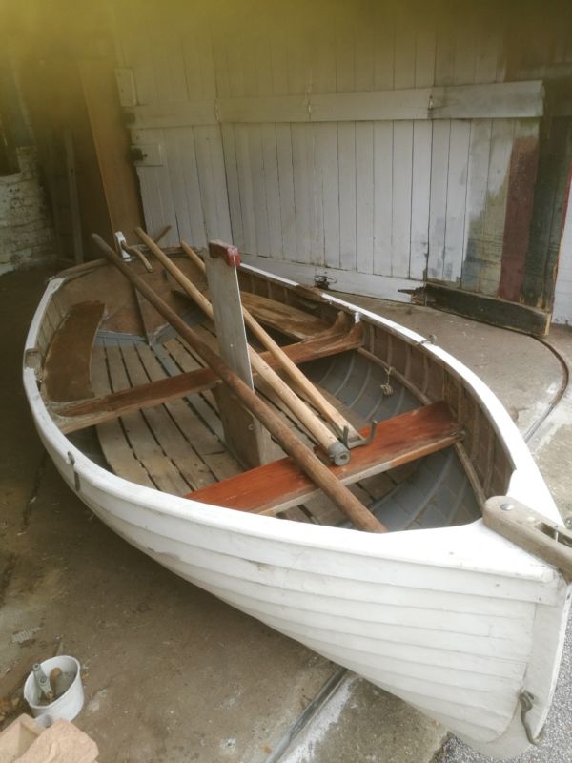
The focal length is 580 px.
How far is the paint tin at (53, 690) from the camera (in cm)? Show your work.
Edge pixels: (53, 656), (53, 723)
True size: about 21.3 cm
Size in the image = 723 - 656 = 67 px
Depth = focal length * true size / size in the image = 580 * 21.3 / 67 = 184.4 cm
